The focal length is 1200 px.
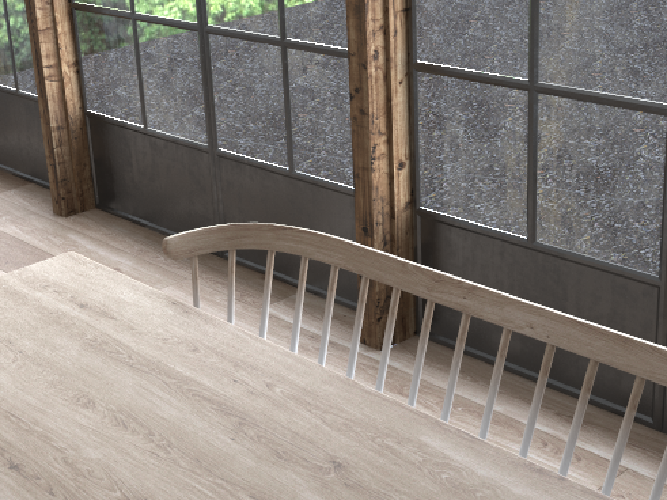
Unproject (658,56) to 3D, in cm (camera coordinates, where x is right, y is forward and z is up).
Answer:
(74, 279, 44)

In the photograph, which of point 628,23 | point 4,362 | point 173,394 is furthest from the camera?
point 628,23

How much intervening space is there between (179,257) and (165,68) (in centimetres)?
205

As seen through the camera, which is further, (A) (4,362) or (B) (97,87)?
(B) (97,87)

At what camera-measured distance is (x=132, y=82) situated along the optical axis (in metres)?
4.41

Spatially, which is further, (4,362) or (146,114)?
(146,114)

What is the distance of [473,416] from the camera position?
3.22 m

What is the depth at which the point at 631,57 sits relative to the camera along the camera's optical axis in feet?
9.33

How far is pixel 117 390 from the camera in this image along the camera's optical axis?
6.13ft

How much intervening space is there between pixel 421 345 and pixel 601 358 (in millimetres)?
354

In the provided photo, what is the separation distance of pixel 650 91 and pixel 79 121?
101 inches

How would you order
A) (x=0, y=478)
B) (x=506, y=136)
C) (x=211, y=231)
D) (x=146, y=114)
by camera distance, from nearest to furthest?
1. (x=0, y=478)
2. (x=211, y=231)
3. (x=506, y=136)
4. (x=146, y=114)

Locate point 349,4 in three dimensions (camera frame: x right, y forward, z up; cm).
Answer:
(4, 325, 66)

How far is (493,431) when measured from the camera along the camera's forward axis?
315cm

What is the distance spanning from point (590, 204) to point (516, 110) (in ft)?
1.01

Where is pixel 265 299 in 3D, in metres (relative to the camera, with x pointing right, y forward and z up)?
(-0.13, 2.35, -0.10)

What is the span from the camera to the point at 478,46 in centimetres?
316

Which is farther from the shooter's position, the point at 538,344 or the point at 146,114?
the point at 146,114

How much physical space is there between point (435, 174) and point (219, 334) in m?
1.50

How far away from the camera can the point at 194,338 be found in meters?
2.02

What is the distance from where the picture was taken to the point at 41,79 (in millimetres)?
4599

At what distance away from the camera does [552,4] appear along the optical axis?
9.69 feet

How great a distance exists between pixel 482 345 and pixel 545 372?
1555 millimetres
